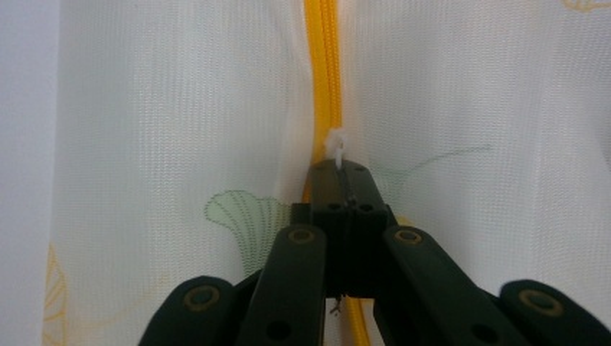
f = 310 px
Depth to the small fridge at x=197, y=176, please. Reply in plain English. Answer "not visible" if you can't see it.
not visible
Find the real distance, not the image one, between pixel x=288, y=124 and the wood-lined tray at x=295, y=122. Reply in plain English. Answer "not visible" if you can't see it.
not visible
